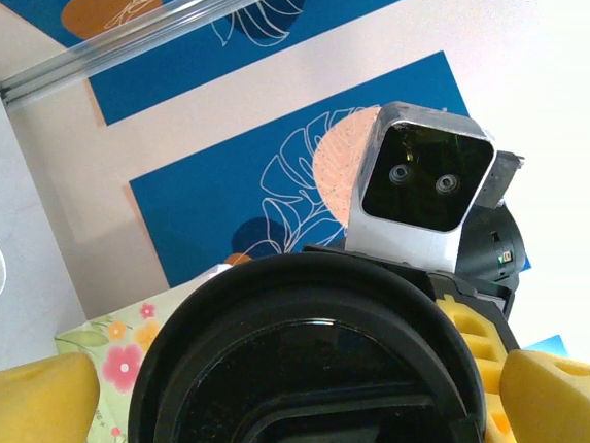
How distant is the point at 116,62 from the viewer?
74.1cm

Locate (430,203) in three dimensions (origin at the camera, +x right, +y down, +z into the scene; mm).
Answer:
(53, -7, 160)

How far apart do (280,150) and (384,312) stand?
2.159ft

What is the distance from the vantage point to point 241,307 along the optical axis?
0.09 metres

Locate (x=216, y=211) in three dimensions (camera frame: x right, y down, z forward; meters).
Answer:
(-0.142, -0.018, 0.735)

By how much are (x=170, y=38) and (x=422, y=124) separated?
2.363 ft

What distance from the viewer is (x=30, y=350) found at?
0.53 metres

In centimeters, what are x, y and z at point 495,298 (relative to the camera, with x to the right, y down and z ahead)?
(8.8, 3.4, 17.8)

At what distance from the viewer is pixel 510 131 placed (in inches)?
27.77

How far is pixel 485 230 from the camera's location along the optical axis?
239 mm

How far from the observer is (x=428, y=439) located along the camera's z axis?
0.09 m

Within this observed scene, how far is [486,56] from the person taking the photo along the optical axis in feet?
2.32

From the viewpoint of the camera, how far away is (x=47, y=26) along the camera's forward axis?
635mm

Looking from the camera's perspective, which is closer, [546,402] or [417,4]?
[546,402]

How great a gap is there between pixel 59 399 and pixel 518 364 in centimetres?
9.7

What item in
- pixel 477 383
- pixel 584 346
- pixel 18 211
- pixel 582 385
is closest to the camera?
pixel 582 385

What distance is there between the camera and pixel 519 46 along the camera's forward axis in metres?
0.70

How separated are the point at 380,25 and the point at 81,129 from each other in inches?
22.73

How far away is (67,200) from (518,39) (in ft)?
2.83

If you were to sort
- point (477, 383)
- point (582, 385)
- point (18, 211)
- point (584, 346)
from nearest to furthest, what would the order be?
point (582, 385) → point (477, 383) → point (18, 211) → point (584, 346)

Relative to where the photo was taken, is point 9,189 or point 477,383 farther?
point 9,189

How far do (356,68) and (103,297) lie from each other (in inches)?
24.43
